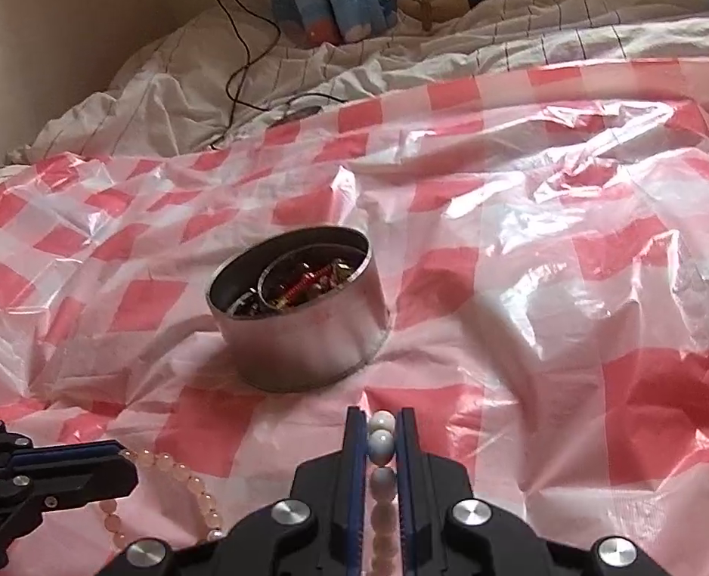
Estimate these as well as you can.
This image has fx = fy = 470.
What is the depth value of the spot at pixel (18, 257)?

About 0.410 meters.

What is the depth value of the spot at pixel (127, 15)?

About 0.901 meters.

What is the depth value of the spot at pixel (329, 97)?

About 0.647 meters.

What is the depth value of the spot at pixel (500, 132)?

About 0.379 meters.

